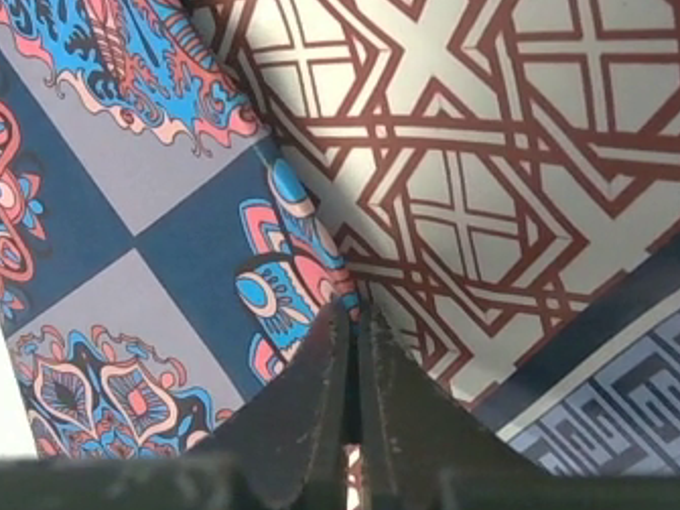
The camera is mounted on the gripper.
Operator: Less than 180 mm from the camera: is that where the mat @ <587, 33> is? (yes/no)
Robot: yes
Operator: please estimate depth for pixel <530, 214>
Robot: around 119 mm
Operator: Quick one: depth of pixel <311, 106>?
Robot: around 139 mm
Operator: In this picture, how far from the camera is pixel <500, 74>?
Robot: around 112 mm
Operator: Need depth of pixel <315, 55> from the camera.
Robot: around 133 mm
Operator: Could you estimate how far pixel <522, 413> is from the camera?
Robot: around 139 mm
